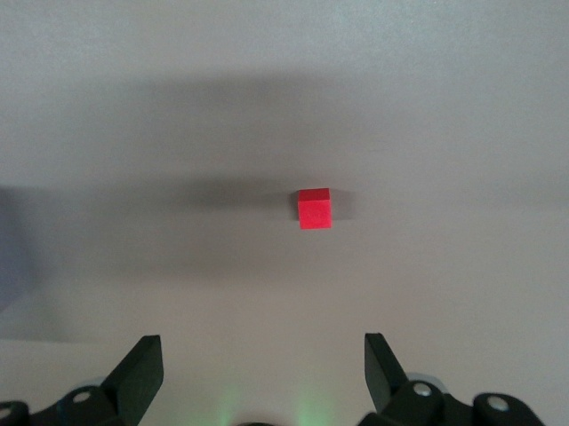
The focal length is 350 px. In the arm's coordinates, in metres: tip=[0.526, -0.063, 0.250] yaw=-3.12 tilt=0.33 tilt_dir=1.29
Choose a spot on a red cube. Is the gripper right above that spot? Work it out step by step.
Red cube: pixel (315, 203)
Where the gripper would land: (297, 171)
Offset right in the picture ≈ 0.021 m
Offset up in the picture ≈ -0.025 m
Picture right, in the arm's axes = (cos(yaw), sin(yaw)) = (cos(-3.12), sin(-3.12)) = (-1.000, -0.022)
Picture up, in the arm's axes = (-sin(yaw), cos(yaw)) = (0.022, -1.000)
Move = offset right × picture right + offset up × picture up = 0.021 × (-1.000, -0.022) + (-0.025) × (0.022, -1.000) = (-0.022, 0.025) m
Goal = tip + move = (0.526, -0.063) + (-0.022, 0.025) = (0.504, -0.038) m
Distance to move = √((-0.022)² + 0.025²) = 0.033 m
Lined up (within 0.02 m)? 0.033 ≥ 0.02, so no
